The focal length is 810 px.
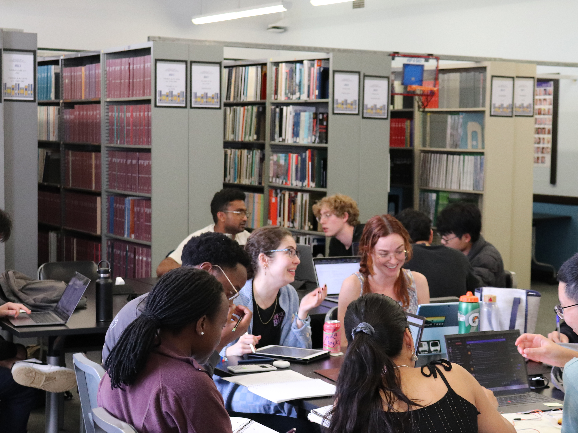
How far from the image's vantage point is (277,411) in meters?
2.70

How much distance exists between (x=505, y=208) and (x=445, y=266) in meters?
3.37

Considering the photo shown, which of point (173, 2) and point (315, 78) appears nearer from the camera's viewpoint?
point (315, 78)

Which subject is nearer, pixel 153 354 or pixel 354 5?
pixel 153 354

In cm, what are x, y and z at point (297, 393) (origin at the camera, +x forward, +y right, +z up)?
(270, 3, -59)

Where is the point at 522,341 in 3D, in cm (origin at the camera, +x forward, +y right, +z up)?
(281, 81, -44)

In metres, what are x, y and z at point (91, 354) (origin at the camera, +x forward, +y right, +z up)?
(5.31, -1.27, -0.89)

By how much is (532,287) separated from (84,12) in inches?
295

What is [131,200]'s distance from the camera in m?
6.62

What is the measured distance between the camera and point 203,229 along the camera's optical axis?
5.70m

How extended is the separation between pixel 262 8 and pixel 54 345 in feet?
24.3

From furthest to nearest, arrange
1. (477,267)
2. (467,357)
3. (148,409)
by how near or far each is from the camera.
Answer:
(477,267)
(467,357)
(148,409)

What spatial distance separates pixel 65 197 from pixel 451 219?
4253 millimetres

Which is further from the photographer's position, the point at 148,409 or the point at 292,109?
the point at 292,109

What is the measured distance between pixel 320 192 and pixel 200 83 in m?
1.51

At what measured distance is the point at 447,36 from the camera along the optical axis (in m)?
10.8

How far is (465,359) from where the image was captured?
2.74 m

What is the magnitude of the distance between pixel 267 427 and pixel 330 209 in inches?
110

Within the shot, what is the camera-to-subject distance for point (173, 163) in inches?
243

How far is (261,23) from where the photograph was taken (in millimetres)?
13530

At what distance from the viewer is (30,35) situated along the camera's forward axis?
19.4 ft

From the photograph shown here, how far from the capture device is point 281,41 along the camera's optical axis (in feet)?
45.0

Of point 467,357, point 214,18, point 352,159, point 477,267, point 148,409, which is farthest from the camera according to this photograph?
point 214,18
